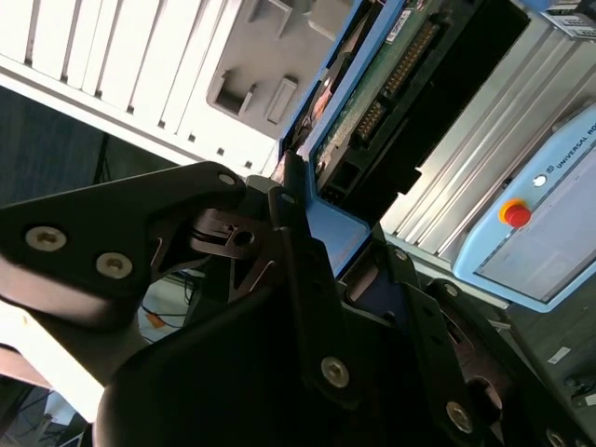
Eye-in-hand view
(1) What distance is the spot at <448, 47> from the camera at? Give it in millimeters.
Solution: 113
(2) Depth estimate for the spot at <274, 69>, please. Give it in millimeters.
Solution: 423
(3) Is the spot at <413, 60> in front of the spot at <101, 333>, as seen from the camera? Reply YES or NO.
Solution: NO.
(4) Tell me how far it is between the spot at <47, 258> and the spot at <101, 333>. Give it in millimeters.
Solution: 17
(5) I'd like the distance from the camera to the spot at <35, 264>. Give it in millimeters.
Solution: 64
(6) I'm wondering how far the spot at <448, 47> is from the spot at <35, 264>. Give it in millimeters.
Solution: 121
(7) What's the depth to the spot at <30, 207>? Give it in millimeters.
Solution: 73
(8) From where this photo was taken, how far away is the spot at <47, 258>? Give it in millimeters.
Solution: 66
